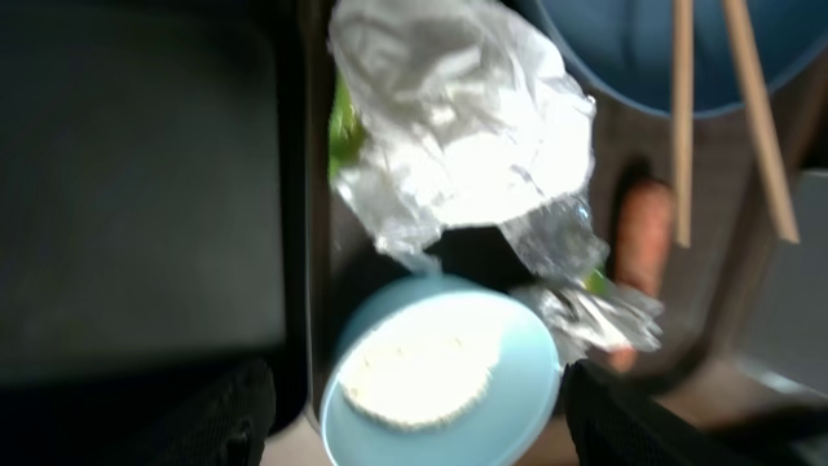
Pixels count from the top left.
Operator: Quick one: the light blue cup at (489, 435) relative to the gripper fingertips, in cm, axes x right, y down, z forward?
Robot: 4.2, 8.2, 14.4
